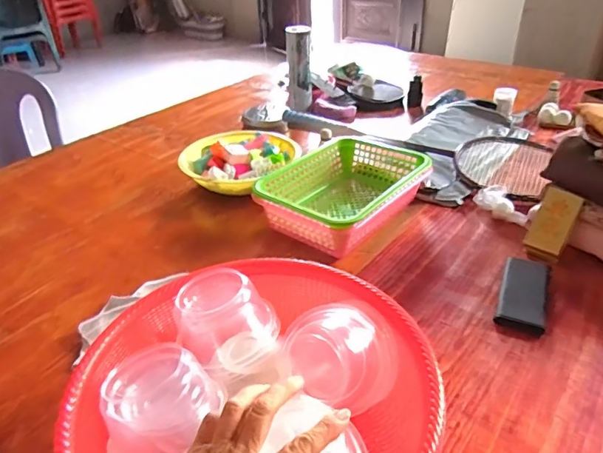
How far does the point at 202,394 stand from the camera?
43.5 centimetres

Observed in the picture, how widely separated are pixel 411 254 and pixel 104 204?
0.634m

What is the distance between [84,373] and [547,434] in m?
0.492

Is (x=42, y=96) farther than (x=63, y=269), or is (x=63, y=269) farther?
(x=42, y=96)

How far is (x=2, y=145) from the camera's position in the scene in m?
1.414

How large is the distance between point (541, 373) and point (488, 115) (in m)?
0.786

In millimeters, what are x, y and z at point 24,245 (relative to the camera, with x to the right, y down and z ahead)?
(-512, 35, 872)

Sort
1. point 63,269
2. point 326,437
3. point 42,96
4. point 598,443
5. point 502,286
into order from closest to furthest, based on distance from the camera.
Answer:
1. point 326,437
2. point 598,443
3. point 502,286
4. point 63,269
5. point 42,96

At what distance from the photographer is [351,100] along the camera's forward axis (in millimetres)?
1327

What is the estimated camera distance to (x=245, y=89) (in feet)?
5.103

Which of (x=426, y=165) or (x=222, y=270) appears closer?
(x=222, y=270)

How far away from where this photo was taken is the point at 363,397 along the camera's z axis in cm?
49.0

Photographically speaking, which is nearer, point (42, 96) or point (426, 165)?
point (426, 165)

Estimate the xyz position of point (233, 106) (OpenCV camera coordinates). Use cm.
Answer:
(-20.9, -36.7, 144.1)

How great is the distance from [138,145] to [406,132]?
0.710 m

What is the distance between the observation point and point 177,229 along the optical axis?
0.889 m

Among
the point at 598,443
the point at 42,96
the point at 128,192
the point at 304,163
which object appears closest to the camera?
the point at 598,443

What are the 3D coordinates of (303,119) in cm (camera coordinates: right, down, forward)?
(0.4, -25.8, 113.8)

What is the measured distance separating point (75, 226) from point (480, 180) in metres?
0.809

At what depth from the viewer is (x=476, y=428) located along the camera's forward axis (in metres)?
0.525

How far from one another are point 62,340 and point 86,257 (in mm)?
196

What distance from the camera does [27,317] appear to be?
70.0 centimetres

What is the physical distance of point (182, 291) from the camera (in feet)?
1.740
